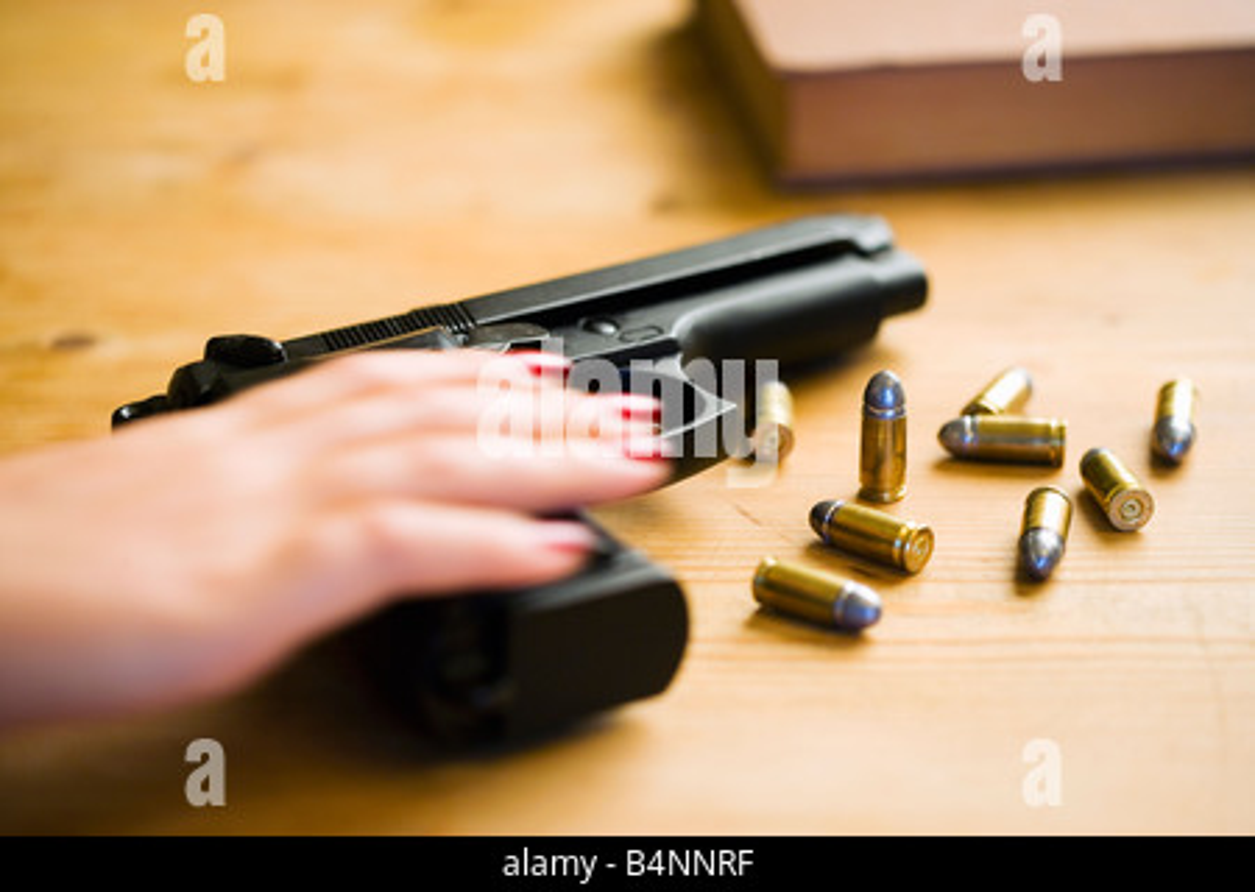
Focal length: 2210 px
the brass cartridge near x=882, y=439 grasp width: 0.008 meters
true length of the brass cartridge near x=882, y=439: 0.026 meters
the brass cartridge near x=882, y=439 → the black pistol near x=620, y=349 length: 0.056 meters
